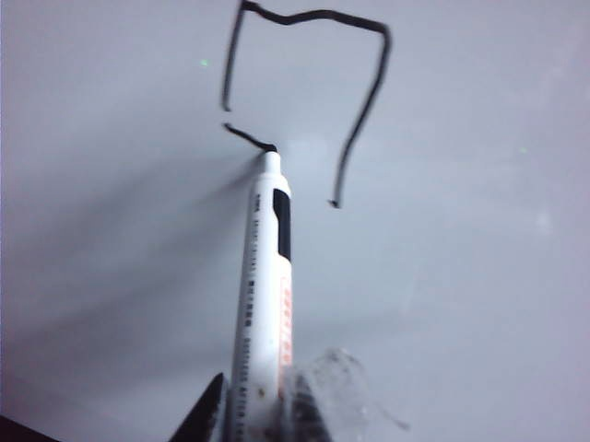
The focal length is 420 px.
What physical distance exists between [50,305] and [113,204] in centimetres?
10.7

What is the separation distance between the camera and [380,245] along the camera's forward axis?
0.18m

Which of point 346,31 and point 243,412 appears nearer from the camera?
point 243,412

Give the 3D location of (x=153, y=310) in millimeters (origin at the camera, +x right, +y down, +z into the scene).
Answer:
(-84, 52, 241)

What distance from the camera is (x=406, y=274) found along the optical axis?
0.587 feet

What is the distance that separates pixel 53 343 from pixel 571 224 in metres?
0.31

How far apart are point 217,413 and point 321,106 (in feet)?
0.36

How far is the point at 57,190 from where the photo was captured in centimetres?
21.8

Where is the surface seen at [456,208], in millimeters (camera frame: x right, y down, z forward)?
(59, -4, 158)

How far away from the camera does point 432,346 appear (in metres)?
0.19

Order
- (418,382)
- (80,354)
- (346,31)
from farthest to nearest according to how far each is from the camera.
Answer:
(80,354)
(418,382)
(346,31)

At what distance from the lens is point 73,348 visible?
0.934 ft

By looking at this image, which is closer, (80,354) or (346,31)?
(346,31)

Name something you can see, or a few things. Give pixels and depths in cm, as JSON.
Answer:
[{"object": "pen", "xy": [265, 275], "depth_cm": 11.9}]

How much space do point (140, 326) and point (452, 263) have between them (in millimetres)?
182

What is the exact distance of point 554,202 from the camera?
0.483 feet

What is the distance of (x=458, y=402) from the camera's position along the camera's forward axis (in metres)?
0.21

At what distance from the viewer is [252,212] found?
13.8 centimetres
